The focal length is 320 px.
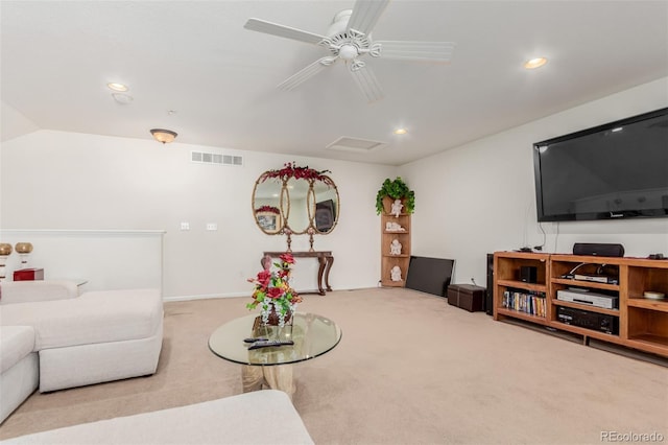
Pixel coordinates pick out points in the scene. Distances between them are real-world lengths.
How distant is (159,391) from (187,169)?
12.0 ft

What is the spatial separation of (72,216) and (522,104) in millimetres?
5867

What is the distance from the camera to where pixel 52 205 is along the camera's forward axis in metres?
4.34

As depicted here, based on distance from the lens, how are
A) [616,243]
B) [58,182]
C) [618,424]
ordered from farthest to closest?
[58,182], [616,243], [618,424]

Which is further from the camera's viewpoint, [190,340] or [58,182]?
[58,182]

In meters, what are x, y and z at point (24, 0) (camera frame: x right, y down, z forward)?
(-1.82, -1.30, 1.86)

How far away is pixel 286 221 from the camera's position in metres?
5.53

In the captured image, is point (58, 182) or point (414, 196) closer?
point (58, 182)

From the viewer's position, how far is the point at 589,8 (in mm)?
1939

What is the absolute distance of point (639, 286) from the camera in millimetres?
2748

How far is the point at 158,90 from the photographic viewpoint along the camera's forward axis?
10.0ft

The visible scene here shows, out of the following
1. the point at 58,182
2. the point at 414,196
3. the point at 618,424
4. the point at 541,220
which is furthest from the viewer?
the point at 414,196

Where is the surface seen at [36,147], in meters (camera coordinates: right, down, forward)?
(-3.99, -1.00, 4.25)

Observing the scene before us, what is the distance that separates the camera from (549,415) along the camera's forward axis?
180 cm

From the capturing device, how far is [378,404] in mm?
1887

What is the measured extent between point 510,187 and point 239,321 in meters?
3.72

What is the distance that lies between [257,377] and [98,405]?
0.97 m

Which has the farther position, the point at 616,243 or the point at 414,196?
the point at 414,196

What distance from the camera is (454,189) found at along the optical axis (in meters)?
5.11

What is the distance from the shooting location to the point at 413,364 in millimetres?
2480

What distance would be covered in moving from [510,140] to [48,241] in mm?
5656

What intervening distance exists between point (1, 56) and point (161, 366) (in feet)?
8.85

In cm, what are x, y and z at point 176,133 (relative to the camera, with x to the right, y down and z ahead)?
(-217, -123, 438)
